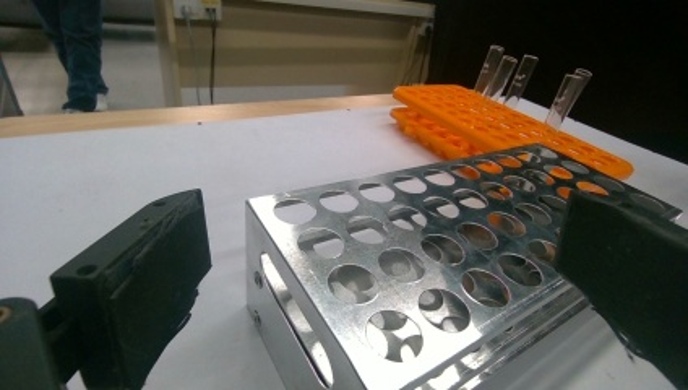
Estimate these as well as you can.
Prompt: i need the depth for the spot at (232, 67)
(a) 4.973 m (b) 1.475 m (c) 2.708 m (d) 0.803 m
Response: b

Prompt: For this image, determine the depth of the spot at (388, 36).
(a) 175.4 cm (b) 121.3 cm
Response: a

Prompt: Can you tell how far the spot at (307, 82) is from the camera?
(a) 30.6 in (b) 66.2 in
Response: b

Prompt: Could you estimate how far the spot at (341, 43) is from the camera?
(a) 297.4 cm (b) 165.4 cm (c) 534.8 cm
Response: b

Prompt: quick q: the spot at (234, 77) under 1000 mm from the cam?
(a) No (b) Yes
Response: a

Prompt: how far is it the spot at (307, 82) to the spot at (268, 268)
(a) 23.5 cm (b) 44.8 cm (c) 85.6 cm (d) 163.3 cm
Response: d

